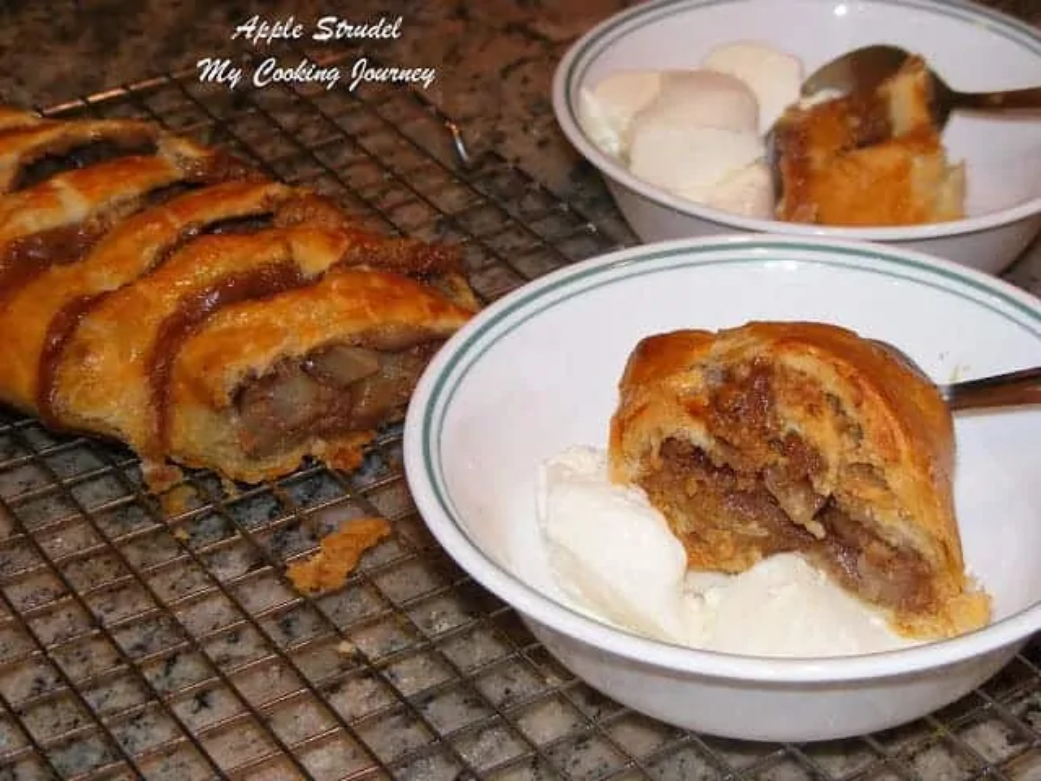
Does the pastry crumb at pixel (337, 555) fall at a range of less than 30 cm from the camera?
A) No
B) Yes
A
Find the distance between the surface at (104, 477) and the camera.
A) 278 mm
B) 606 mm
B
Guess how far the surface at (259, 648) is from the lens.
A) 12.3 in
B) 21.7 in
B
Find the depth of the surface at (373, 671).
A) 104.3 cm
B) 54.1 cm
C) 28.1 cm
B
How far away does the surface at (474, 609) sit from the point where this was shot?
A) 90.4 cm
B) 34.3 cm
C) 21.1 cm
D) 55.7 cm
D
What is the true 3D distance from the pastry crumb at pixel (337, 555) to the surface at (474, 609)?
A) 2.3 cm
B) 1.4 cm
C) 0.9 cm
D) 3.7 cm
D
